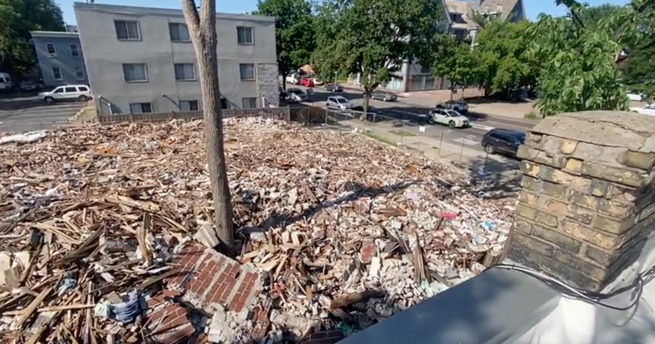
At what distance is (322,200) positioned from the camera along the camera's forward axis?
312 inches

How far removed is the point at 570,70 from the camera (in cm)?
436

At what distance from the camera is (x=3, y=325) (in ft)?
13.8

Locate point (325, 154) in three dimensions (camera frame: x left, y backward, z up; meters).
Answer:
(0.07, -12.48, 0.69)

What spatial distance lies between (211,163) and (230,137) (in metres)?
9.00

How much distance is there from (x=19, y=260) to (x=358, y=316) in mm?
5262

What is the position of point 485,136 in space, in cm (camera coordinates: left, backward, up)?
(-885, -1795, 200)

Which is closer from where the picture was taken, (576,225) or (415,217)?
(576,225)

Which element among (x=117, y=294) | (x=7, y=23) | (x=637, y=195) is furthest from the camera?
(x=7, y=23)

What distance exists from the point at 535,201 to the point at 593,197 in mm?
339

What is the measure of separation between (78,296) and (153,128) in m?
12.3

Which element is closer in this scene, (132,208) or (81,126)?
(132,208)

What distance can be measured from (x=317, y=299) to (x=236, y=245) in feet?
6.29

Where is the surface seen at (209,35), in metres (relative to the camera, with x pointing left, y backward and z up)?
(1.82, -4.94, 2.10)

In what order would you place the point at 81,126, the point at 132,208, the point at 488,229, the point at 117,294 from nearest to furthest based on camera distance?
the point at 117,294
the point at 132,208
the point at 488,229
the point at 81,126

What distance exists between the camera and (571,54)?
4.38 m

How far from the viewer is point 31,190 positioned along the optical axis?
292 inches

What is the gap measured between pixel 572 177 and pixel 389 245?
4.55m

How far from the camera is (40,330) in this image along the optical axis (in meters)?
4.14

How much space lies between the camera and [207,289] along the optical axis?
16.6 feet

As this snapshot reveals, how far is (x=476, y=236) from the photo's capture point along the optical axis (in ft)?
23.6

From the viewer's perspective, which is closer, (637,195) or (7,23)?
(637,195)

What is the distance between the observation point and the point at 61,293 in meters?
4.55
